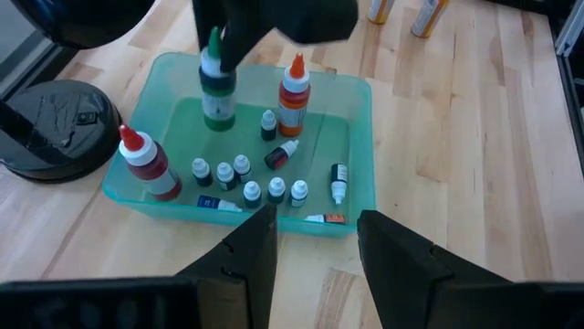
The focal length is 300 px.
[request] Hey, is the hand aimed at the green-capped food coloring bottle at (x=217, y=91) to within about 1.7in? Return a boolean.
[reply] false
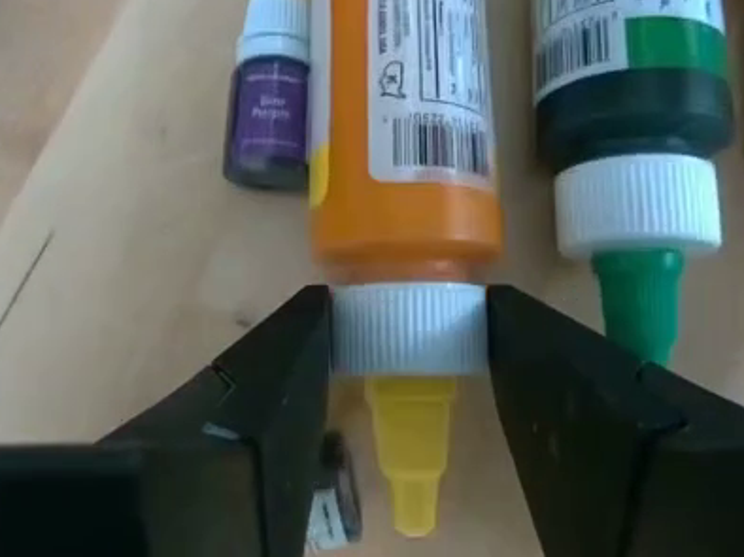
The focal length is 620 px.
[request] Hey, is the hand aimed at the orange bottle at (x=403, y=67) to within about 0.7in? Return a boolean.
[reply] false
